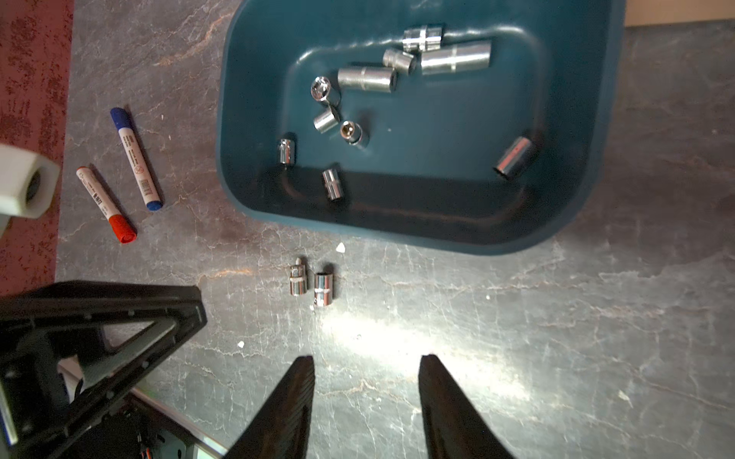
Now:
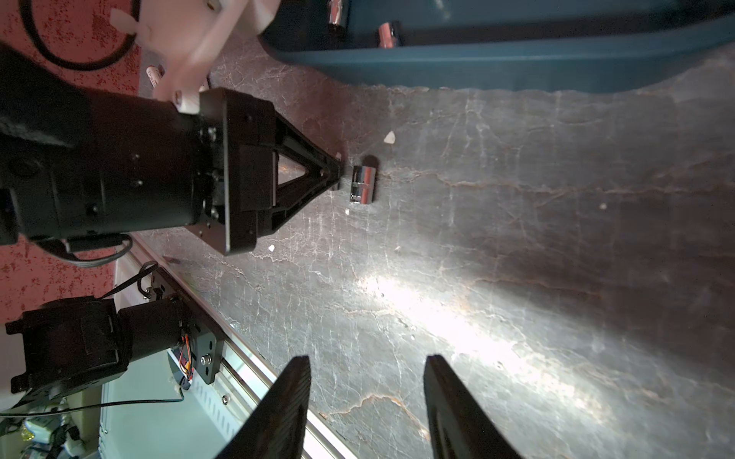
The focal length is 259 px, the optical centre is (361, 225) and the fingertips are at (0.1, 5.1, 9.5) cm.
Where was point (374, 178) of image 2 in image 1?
[331, 281]
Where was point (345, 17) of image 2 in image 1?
[293, 157]
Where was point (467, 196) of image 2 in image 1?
[404, 293]
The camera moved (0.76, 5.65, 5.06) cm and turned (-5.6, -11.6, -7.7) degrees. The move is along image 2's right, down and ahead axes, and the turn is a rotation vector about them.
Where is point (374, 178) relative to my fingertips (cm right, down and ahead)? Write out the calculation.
In image 1: (331, 281)
Lens distortion: small, but non-square pixels can throw off triangulation
Estimated depth ≈ 19.5 cm
Right of the camera ≈ 0.9 cm
Down from the camera ≈ -3.3 cm
Offset = (right, down, depth) - fingertips = (0.9, -3.3, 19.5) - (0.1, 5.1, 9.5) = (0.8, -8.4, 10.0) cm
Would closing now pinch that exact spot? no
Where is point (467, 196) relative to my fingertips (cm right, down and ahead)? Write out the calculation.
In image 1: (404, 293)
Lens distortion: small, but non-square pixels can throw off triangulation
Estimated depth ≈ 16.0 cm
Right of the camera = (x - centre x) * depth / focal length = (467 - 361) * 16.0 / 259 = 6.5 cm
Down from the camera = (y - centre y) * depth / focal length = (196 - 225) * 16.0 / 259 = -1.8 cm
Offset = (right, down, depth) - fingertips = (6.5, -1.8, 16.0) - (0.1, 5.1, 9.5) = (6.4, -6.9, 6.5) cm
Would closing now pinch that exact spot? no
